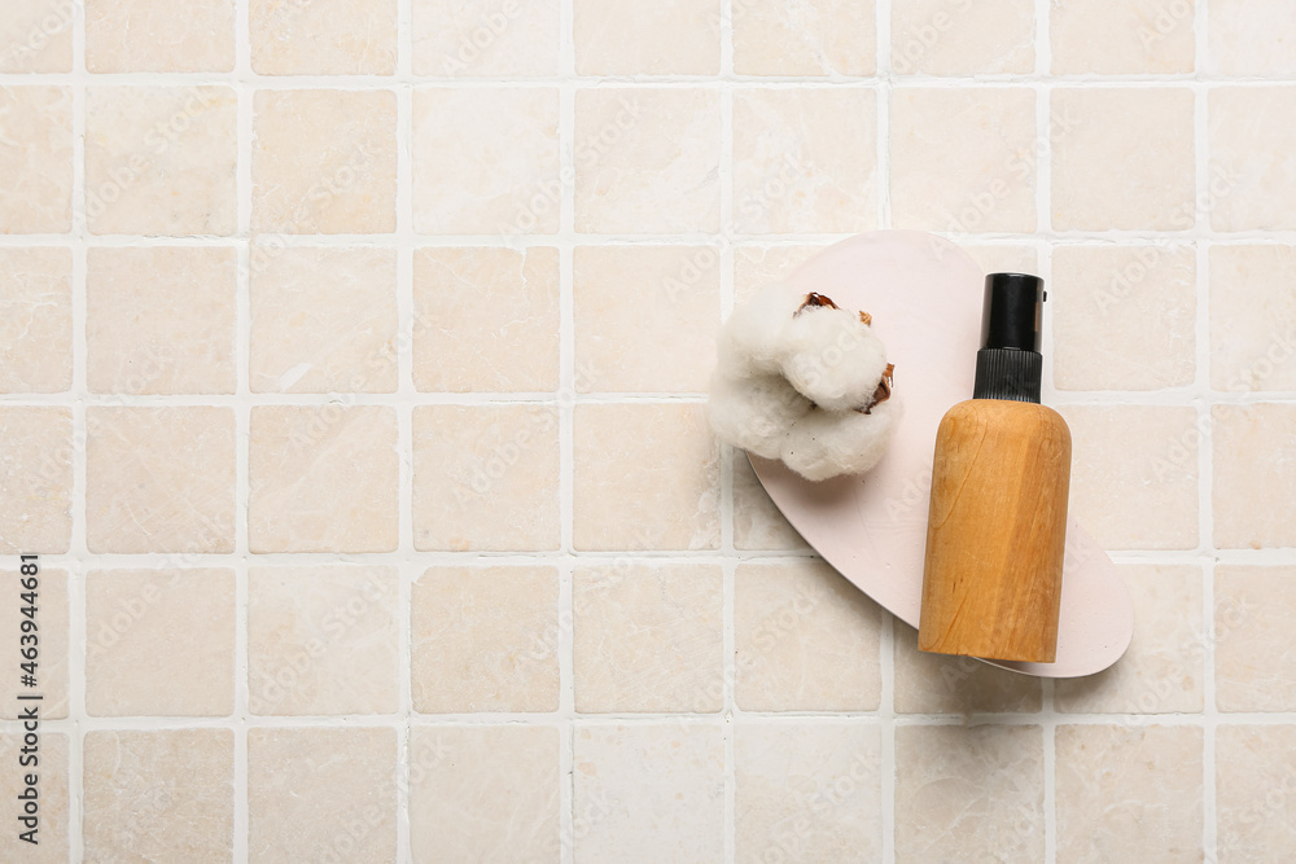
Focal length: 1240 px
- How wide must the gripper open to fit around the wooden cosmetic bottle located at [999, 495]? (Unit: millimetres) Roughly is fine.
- roughly 38 millimetres
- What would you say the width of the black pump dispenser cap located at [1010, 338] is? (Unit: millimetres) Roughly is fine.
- About 17 millimetres, judging by the image.
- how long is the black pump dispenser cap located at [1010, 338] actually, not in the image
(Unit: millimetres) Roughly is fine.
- It's 37 millimetres long.
